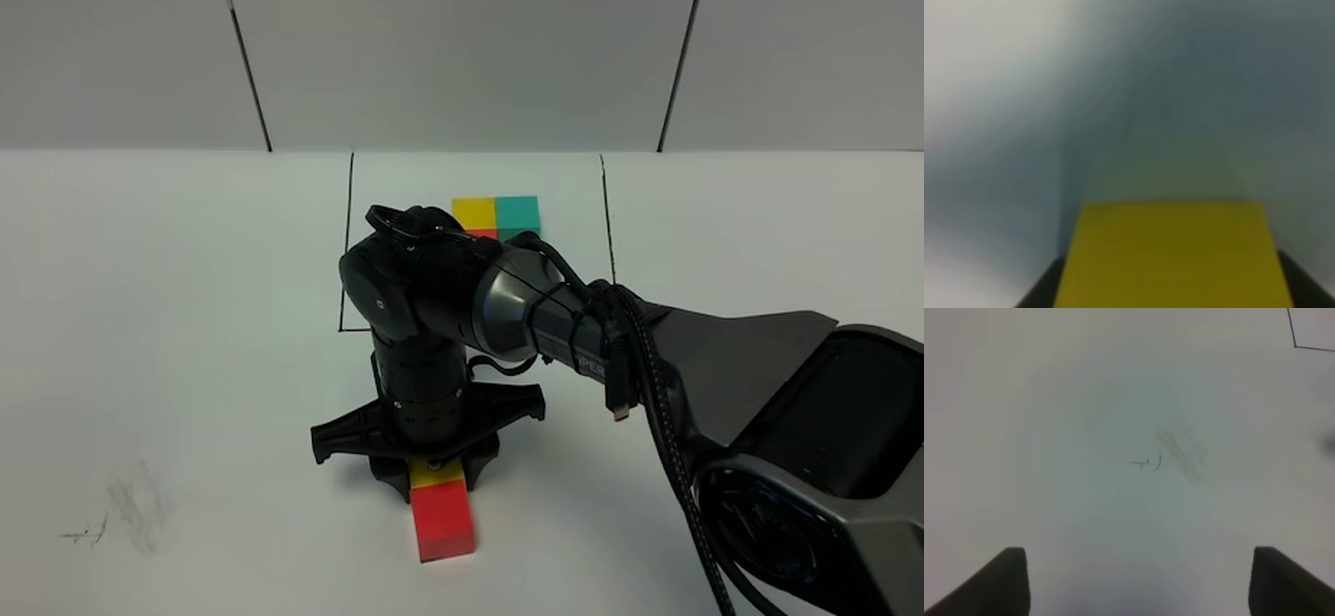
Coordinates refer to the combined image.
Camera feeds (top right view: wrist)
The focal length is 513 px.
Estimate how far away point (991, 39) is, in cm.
10.1
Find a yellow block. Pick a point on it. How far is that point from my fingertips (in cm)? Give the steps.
Where the fingertips would meet: at (1158, 278), depth ≈ 12.0 cm
Yellow block: at (1171, 277), depth ≈ 9.2 cm
Ahead = object depth − fingertip depth = 9.2 − 12.0 = -2.8 cm
Right of the fingertips ≈ 0.2 cm
Down from the fingertips ≈ -0.7 cm
Distance = √(ahead² + right² + down²) = √((-2.8)² + 0.2² + (-0.7)²) = 2.9 cm
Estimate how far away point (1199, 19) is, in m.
0.100
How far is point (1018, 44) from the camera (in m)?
0.101
